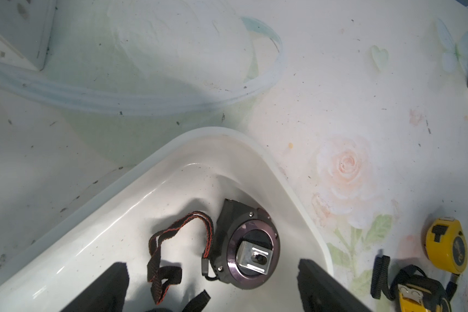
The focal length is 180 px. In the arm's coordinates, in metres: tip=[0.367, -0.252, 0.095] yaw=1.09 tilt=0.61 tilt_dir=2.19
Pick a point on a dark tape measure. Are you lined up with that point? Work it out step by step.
Dark tape measure: pixel (245, 245)
Going straight down, the gripper lands at: (187, 224)
Error right in the image ~ 0.042 m
Error up in the image ~ -0.012 m
Image right, in the arm's axes = (cos(yaw), sin(yaw)) = (cos(1.09), sin(1.09)) = (0.462, 0.887)
Image up, in the arm's axes = (-sin(yaw), cos(yaw)) = (-0.887, 0.462)
Move = error right * image right + error up * image up = 0.042 * (0.462, 0.887) + (-0.012) * (-0.887, 0.462) = (0.030, 0.032) m
Goal = tip + move = (0.367, -0.252) + (0.030, 0.032) = (0.397, -0.220) m
Distance to move = sqrt(0.030**2 + 0.032**2) = 0.044 m
Lined up (within 0.02 m)? 0.044 >= 0.02, so no
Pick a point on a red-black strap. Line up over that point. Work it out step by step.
Red-black strap: pixel (209, 230)
Going straight down, the gripper lands at: (187, 224)
Error right in the image ~ 0.018 m
Error up in the image ~ -0.003 m
Image right, in the arm's axes = (cos(yaw), sin(yaw)) = (cos(1.09), sin(1.09)) = (0.462, 0.887)
Image up, in the arm's axes = (-sin(yaw), cos(yaw)) = (-0.887, 0.462)
Move = error right * image right + error up * image up = 0.018 * (0.462, 0.887) + (-0.003) * (-0.887, 0.462) = (0.011, 0.015) m
Goal = tip + move = (0.367, -0.252) + (0.011, 0.015) = (0.378, -0.237) m
Distance to move = sqrt(0.011**2 + 0.015**2) = 0.019 m
Lined up before moving (within 0.02 m)? 0.019 < 0.02, so yes
